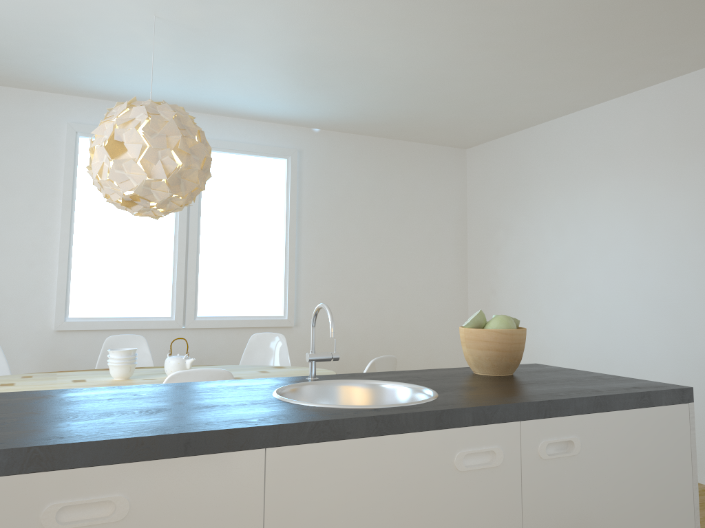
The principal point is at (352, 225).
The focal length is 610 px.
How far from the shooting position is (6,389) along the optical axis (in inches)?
113

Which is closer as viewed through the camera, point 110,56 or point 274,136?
point 110,56

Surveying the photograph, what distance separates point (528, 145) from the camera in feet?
18.1

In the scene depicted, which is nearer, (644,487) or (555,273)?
(644,487)

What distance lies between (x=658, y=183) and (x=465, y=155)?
2.32 meters

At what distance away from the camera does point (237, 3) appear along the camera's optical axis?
10.5 ft

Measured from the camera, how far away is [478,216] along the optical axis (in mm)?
6123

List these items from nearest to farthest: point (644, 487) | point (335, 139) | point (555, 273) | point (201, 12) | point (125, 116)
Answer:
point (644, 487) → point (125, 116) → point (201, 12) → point (555, 273) → point (335, 139)

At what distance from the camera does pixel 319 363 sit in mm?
5425

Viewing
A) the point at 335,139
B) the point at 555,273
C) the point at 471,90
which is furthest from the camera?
the point at 335,139

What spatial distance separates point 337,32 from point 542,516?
286 centimetres

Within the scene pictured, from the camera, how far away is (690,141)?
13.5 feet

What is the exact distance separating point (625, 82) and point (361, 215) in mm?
2514

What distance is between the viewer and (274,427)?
1128mm

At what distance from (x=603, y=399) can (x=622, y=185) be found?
11.4 ft

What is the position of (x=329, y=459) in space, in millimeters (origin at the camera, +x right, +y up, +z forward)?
(-44, -450, 1171)

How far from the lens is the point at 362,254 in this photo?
5720 mm

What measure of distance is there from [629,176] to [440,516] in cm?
389

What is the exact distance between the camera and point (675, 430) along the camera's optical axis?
1.60 metres

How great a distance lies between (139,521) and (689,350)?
3.98m

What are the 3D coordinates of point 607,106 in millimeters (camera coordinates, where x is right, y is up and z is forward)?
(1987, 931, 4747)

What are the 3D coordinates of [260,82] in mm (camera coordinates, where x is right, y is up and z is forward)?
(-663, 1036, 4393)
